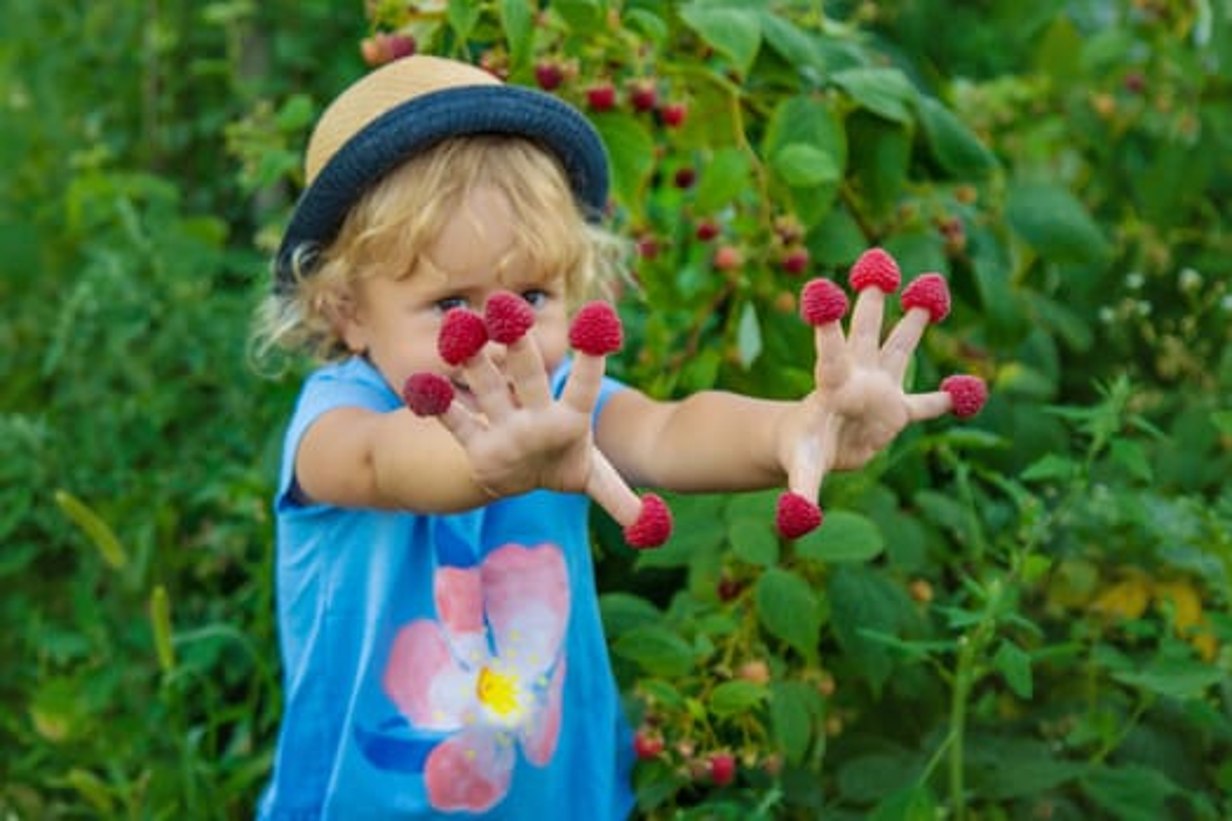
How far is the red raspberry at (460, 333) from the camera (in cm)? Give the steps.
Edges: (459, 307), (459, 366)
Physical size ≈ 3.9 cm
Size in the image = 366 − 307 = 59 px
Focal length ≈ 1900 px
Depth = focal length × physical size ÷ size in the image = 1900 × 3.9 ÷ 59 = 125.6 cm
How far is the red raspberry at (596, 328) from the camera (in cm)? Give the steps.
Edges: (596, 301), (596, 356)
Physical size ≈ 3.7 cm
Size in the image = 356 − 301 = 55 px
Depth = focal length × physical size ÷ size in the image = 1900 × 3.7 ÷ 55 = 127.8 cm
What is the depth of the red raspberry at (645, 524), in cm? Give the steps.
Edges: (648, 492), (648, 548)
Physical size ≈ 3.7 cm
Size in the image = 548 − 492 = 56 px
Depth = focal length × physical size ÷ size in the image = 1900 × 3.7 ÷ 56 = 125.5 cm
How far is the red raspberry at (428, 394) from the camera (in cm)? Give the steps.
Edges: (402, 394), (455, 394)
Physical size ≈ 3.5 cm
Size in the image = 455 − 402 = 53 px
Depth = focal length × physical size ÷ size in the image = 1900 × 3.5 ÷ 53 = 125.5 cm
